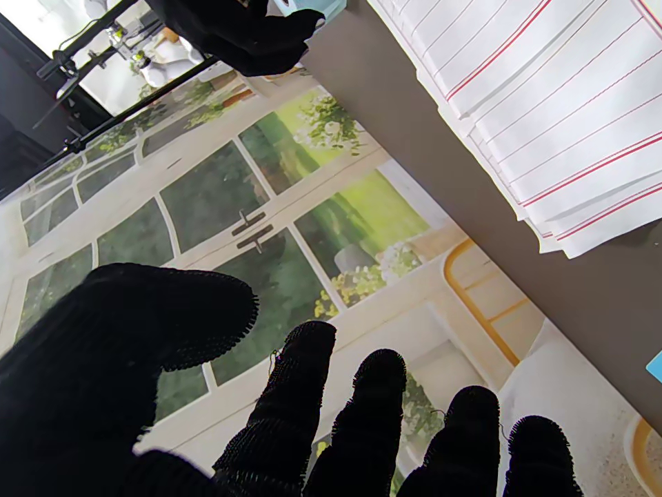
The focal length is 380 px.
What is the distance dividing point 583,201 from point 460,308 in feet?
0.952

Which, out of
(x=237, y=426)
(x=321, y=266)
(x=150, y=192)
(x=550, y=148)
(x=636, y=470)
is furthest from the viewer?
(x=150, y=192)

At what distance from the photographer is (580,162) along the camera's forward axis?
226 mm

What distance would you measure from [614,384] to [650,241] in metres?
0.268

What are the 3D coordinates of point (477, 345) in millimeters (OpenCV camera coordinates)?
(185, 123, 470)

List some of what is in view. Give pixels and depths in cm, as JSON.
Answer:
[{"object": "documents", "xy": [592, 103], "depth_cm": 20.4}]

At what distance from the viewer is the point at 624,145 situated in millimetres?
201

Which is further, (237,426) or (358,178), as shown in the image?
(358,178)

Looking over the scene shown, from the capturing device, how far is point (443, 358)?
0.468 metres

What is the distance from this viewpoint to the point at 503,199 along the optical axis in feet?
1.263

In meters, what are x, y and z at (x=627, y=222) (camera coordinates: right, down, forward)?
(0.177, -0.015, 0.223)

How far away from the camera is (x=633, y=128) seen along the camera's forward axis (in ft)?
0.629

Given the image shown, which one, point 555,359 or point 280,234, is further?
point 280,234

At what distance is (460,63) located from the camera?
250 mm

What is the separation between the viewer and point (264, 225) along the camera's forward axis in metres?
0.673

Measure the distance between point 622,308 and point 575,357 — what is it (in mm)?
166

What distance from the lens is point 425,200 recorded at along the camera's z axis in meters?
0.620

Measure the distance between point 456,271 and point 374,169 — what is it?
0.253 m
